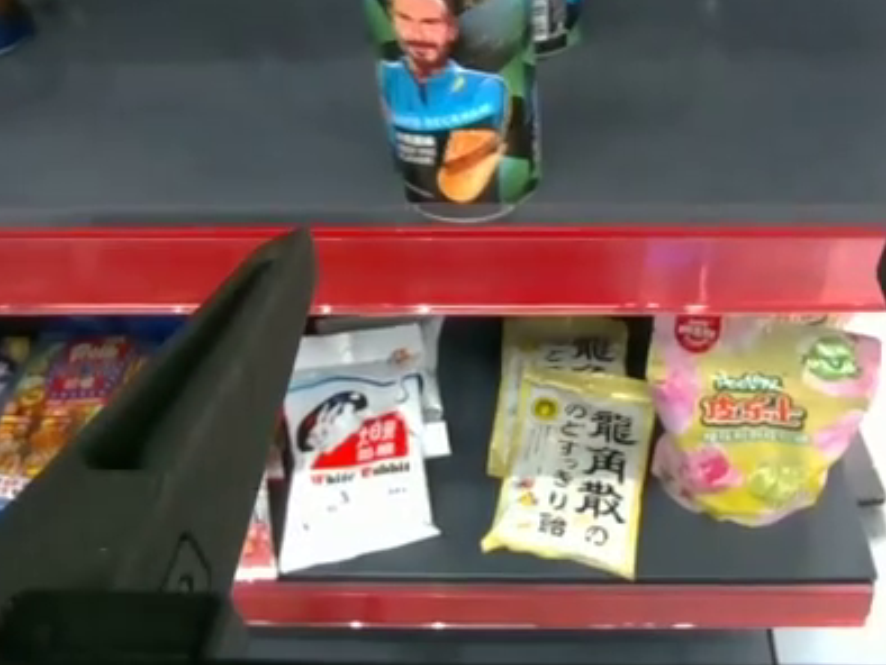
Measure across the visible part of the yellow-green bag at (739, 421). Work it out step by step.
True size ≈ 15.1 cm
Endpoints: (662, 421), (860, 421)
Apparent size = 860 - 662 = 198 px
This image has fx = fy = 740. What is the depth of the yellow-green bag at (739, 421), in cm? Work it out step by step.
Distance from the camera = focal length · true size / apparent size = 740 · 15.1 / 198 = 56.4 cm
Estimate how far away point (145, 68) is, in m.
0.42
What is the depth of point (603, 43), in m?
0.42
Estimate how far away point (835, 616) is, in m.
0.63
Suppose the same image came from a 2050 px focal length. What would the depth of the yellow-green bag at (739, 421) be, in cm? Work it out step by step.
Distance from the camera = focal length · true size / apparent size = 2050 · 15.1 / 198 = 156.3 cm
